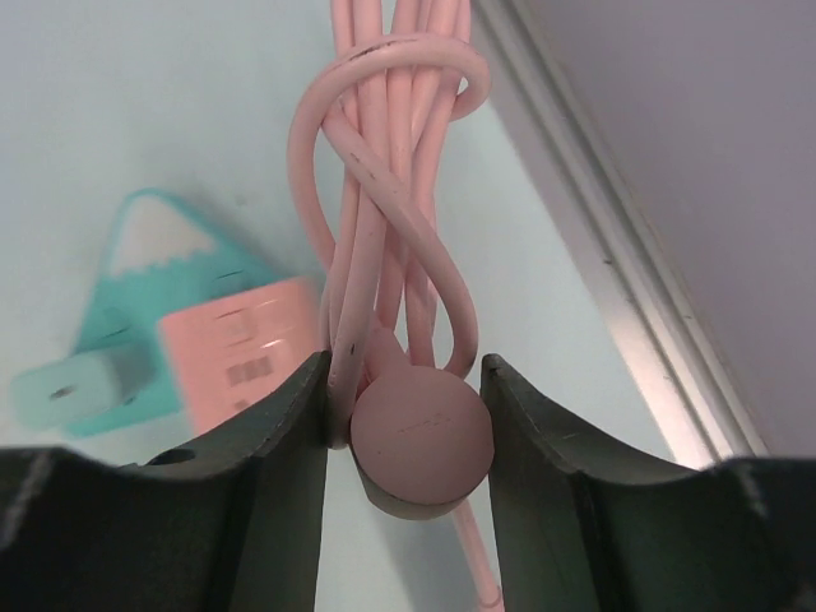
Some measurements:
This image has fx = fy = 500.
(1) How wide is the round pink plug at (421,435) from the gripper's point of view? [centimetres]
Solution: 3.3 cm
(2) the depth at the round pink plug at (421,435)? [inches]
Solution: 4.5 in
